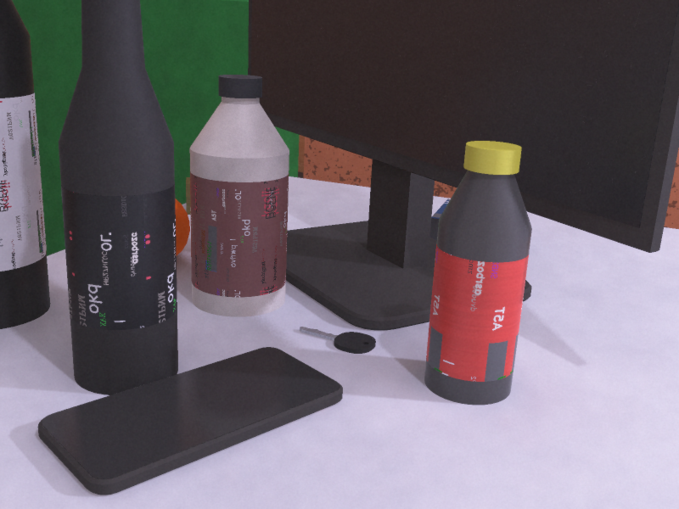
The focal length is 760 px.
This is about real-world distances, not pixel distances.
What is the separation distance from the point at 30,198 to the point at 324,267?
0.231m

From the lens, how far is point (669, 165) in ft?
1.308

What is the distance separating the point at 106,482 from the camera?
0.338m

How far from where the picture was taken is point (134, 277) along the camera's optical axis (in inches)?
16.06

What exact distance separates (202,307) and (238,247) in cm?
5.7

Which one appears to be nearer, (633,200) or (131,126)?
(131,126)

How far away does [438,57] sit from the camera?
54.2cm

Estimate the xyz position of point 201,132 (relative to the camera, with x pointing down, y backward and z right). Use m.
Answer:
(-0.084, -0.526, -0.095)

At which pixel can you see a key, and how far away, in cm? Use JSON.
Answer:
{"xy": [346, 340], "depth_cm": 50.4}

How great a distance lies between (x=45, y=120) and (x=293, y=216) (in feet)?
4.166

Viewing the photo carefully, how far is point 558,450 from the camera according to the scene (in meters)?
0.394

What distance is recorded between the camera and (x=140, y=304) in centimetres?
41.4

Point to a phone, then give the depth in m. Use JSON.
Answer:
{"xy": [183, 417], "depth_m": 0.392}

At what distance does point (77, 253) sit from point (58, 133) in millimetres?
1564

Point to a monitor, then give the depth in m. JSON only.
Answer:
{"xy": [457, 91], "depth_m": 0.529}

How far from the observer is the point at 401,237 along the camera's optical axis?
24.61 inches

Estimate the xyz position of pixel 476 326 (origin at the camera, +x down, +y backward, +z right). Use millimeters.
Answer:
(40, -421, 76)

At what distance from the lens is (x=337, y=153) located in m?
1.121

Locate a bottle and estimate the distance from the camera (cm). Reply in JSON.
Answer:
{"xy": [238, 205], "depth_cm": 51.6}

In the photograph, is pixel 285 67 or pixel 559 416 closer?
pixel 559 416

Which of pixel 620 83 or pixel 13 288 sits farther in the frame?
pixel 13 288
